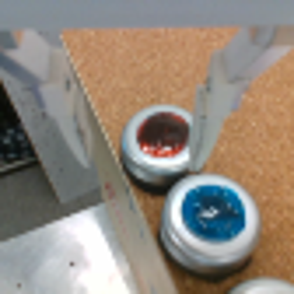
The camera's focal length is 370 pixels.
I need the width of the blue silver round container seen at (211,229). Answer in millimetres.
About 61 mm.
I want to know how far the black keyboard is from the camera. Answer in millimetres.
Around 1995 mm.
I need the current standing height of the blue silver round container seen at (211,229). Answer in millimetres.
It stands 44 mm high.
